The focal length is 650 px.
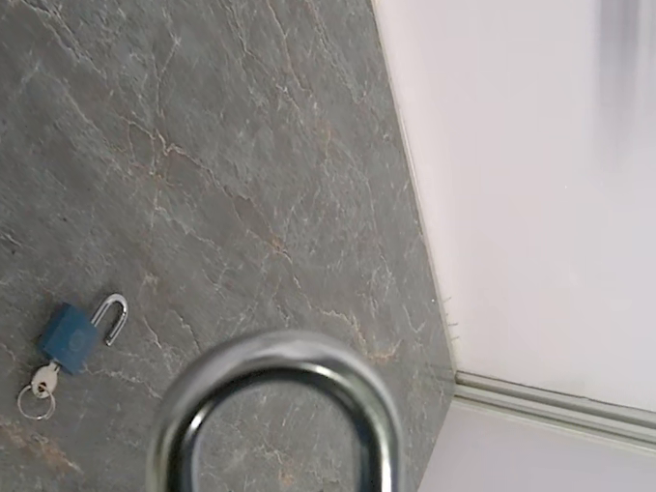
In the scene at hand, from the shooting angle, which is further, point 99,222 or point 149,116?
point 149,116

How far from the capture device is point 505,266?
2.480ft

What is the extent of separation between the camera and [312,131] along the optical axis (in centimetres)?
49.5

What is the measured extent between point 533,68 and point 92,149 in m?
0.402

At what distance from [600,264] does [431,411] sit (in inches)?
10.17

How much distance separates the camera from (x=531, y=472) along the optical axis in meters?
0.819

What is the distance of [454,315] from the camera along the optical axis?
2.785 feet

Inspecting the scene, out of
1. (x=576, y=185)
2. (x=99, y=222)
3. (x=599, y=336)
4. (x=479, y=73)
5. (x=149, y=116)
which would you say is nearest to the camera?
(x=99, y=222)

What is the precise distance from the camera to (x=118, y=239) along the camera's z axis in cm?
33.6

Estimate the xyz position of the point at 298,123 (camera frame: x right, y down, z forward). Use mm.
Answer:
(-23, -79, 477)

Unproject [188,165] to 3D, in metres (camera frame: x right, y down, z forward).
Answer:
(-0.081, -0.041, 0.378)

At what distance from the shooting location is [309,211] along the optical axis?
0.502 meters

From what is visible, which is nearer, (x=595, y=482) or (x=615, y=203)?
(x=615, y=203)

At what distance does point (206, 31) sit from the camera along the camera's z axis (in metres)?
0.385

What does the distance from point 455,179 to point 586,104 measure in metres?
0.144

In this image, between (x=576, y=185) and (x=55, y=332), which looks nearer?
(x=55, y=332)

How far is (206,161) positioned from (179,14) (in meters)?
0.076

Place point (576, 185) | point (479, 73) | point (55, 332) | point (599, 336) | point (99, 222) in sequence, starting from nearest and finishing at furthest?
point (55, 332)
point (99, 222)
point (479, 73)
point (576, 185)
point (599, 336)

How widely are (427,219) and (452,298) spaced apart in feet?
0.443

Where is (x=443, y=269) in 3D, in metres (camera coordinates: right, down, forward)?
(0.135, 0.030, 0.798)

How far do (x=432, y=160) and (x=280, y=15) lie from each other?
0.937 ft

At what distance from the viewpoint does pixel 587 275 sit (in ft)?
2.366

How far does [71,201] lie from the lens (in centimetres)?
30.8
